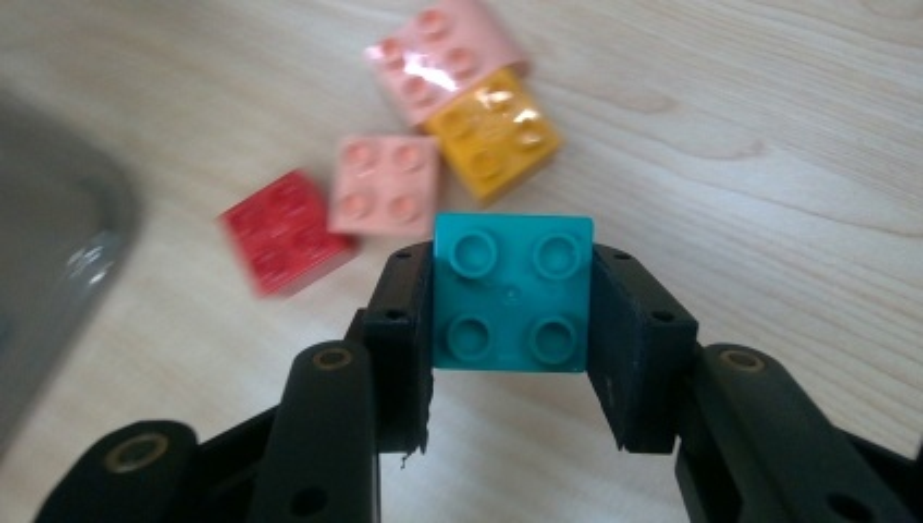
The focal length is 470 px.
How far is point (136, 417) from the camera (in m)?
0.18
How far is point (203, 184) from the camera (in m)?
0.18
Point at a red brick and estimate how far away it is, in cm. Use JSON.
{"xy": [286, 232], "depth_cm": 15.7}
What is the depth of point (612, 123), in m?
0.17
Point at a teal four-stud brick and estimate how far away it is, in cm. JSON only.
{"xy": [512, 293], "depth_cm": 10.4}
